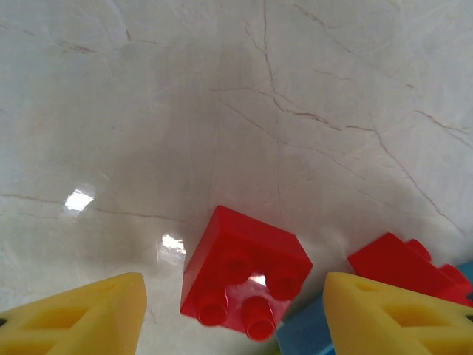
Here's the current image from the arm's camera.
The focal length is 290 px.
Distance of the blue brick located at x=304, y=336 from the gripper fingertips?
[A] 7.1 centimeters
[B] 14.5 centimeters
[C] 3.4 centimeters
[D] 1.7 centimeters
-> [C] 3.4 centimeters
